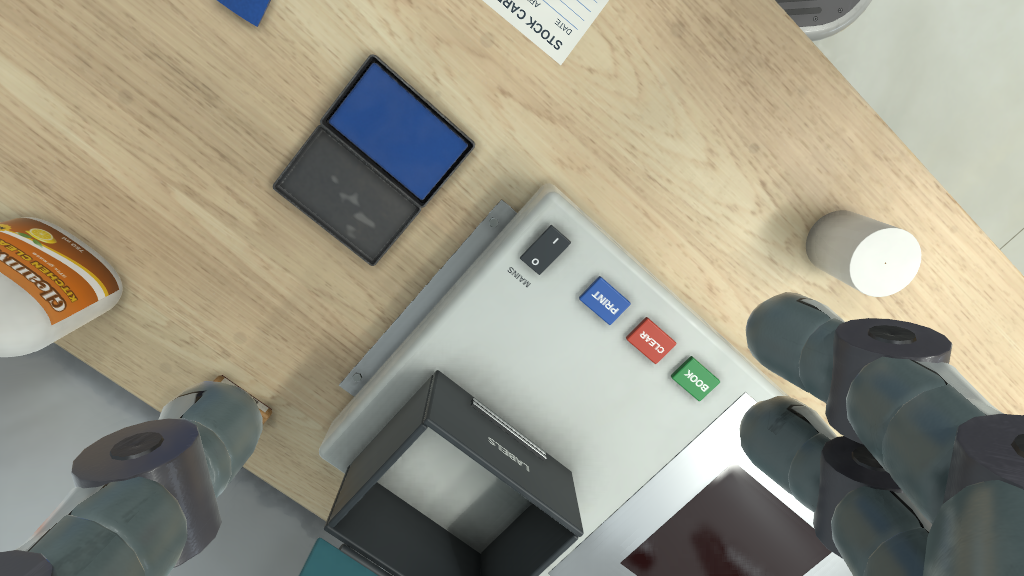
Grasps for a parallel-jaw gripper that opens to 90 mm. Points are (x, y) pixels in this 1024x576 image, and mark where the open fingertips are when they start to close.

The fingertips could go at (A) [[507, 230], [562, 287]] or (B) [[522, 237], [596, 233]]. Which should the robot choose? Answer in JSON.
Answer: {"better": "A", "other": "slips"}

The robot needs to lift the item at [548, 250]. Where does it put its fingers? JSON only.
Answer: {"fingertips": [[518, 215], [584, 270]]}

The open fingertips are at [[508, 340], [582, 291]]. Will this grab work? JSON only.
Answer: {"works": false, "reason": "finger_hits_object"}

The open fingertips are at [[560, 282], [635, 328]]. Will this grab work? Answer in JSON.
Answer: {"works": false, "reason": "blocked"}

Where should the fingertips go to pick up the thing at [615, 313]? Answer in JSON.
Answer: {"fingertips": [[581, 317], [620, 276]]}

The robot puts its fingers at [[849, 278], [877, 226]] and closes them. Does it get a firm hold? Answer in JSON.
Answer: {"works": false, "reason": "too_narrow"}

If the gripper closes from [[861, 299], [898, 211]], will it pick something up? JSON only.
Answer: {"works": true}

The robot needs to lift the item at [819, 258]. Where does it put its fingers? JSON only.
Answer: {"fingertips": [[838, 293], [889, 210]]}

